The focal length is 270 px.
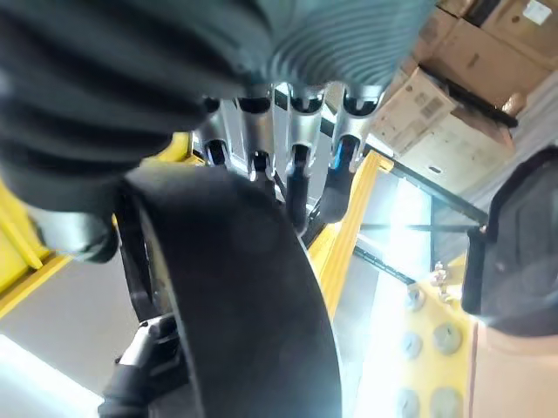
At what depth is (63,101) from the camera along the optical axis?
61 millimetres

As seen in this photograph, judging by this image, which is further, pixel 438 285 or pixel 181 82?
pixel 438 285

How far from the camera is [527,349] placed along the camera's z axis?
294 millimetres

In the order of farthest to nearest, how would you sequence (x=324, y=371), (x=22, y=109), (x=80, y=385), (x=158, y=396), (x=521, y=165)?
1. (x=80, y=385)
2. (x=521, y=165)
3. (x=158, y=396)
4. (x=324, y=371)
5. (x=22, y=109)

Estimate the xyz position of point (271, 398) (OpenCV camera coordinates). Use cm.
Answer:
(0.1, 4.6, 7.3)

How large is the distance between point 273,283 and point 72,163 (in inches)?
2.78

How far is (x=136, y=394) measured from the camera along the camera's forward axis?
101mm

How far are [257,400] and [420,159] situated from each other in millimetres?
1643

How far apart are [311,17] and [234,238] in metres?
0.071

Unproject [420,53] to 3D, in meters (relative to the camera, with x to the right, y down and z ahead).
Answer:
(0.841, -0.924, 1.505)

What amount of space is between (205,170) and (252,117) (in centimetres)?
6.5

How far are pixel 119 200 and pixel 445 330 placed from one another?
3.145 feet

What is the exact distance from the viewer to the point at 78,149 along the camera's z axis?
73mm

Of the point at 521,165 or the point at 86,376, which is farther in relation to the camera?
the point at 86,376

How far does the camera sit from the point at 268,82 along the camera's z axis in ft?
0.301

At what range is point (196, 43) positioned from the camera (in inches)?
2.63

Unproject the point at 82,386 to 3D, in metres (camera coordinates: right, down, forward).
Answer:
(-0.579, 0.515, 0.864)

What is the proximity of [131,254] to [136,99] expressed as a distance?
0.162 m

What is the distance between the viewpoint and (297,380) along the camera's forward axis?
0.248 feet

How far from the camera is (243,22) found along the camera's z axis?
0.068 metres

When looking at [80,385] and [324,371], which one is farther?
[80,385]

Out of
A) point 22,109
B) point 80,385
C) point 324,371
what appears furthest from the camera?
point 80,385

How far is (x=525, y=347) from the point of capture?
0.297 meters
